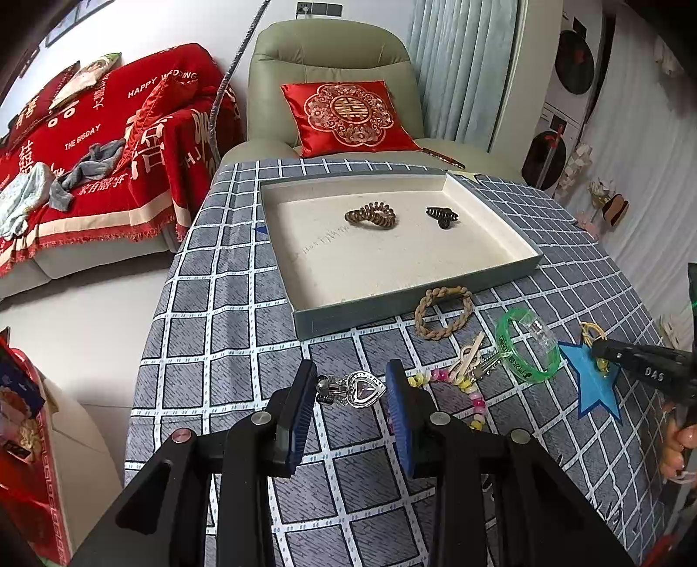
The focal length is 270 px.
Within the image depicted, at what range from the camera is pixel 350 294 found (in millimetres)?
229

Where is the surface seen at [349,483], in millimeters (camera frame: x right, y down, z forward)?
(-2, 111, 134)

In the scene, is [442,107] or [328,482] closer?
[328,482]

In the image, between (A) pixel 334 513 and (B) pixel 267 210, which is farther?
(B) pixel 267 210

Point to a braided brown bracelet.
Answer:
[444, 314]

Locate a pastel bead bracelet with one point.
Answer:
(464, 387)

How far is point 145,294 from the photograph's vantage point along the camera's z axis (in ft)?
2.808

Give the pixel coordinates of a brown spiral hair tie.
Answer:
(370, 216)

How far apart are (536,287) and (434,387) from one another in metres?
0.202

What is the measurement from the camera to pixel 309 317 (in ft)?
0.586

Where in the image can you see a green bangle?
(527, 346)

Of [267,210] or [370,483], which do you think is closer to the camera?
[370,483]

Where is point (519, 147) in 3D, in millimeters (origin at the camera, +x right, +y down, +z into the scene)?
(807, -724, 958)

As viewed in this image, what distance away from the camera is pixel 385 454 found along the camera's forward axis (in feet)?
0.483

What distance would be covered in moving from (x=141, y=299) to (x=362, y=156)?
98.2 cm

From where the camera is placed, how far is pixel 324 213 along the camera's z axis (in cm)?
30.9

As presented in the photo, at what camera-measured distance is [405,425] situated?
0.077 metres

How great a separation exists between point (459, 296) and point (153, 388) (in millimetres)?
273

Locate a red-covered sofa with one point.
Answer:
(87, 152)

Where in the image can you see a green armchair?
(330, 52)

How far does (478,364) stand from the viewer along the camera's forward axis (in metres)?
0.195

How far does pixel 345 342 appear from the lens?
20.1cm

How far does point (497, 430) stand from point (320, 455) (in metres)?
0.126
